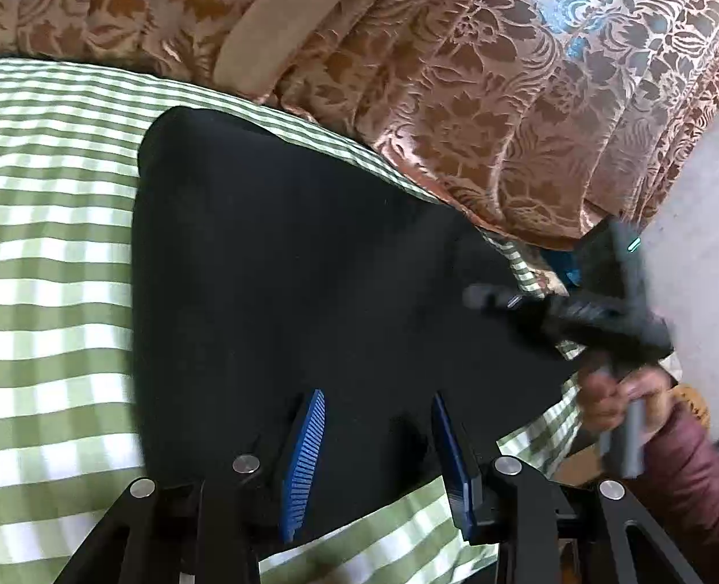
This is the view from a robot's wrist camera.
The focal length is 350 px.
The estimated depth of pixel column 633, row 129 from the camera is 54.6 cm.
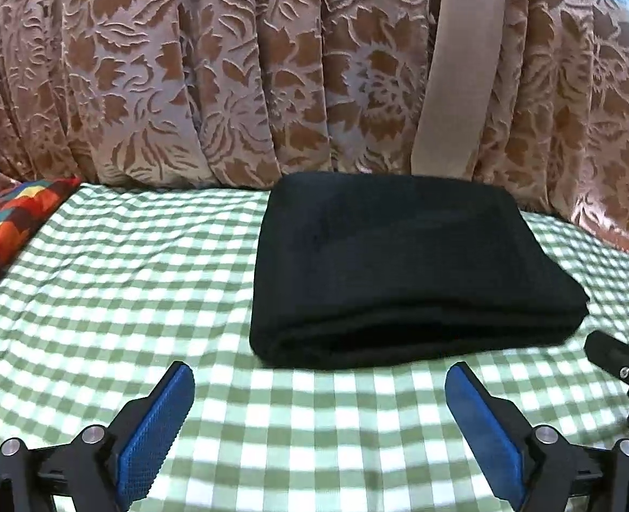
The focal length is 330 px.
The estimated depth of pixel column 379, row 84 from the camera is 37.9 cm.
